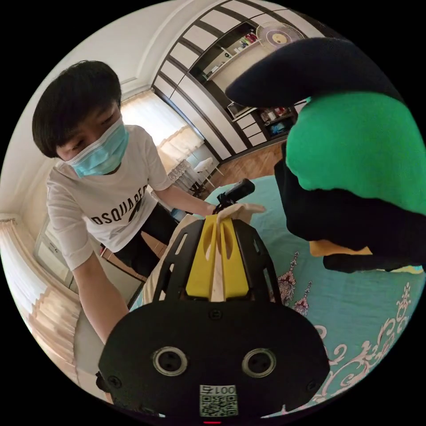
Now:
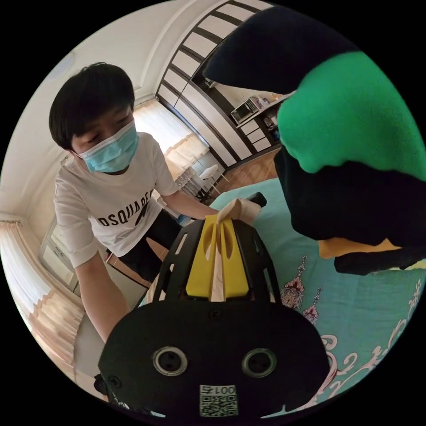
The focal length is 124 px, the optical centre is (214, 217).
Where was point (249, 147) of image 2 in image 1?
[244, 141]
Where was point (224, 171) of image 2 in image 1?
[219, 164]
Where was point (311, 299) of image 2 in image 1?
[302, 292]
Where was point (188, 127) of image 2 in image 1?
[183, 119]
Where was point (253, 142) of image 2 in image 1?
[248, 136]
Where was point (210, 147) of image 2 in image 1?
[205, 140]
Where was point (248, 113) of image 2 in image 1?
[245, 108]
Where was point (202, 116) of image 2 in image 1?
[198, 109]
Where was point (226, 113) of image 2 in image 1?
[222, 106]
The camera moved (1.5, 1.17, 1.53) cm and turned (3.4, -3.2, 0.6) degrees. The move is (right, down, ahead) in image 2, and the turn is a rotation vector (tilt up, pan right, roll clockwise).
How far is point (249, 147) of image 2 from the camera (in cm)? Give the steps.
In image 1: (244, 141)
Lens distortion: too large to triangulate
Estimated depth ~ 257.2 cm
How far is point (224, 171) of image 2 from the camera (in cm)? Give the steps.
In image 1: (219, 164)
Lens distortion: small
Without the rotation = (219, 164) rotated by (-3.4, 3.2, -0.6) degrees = (225, 172)
Disparity in x = 225 - 224 = 1 px, too small to triangulate
Estimated depth ~ 353.8 cm
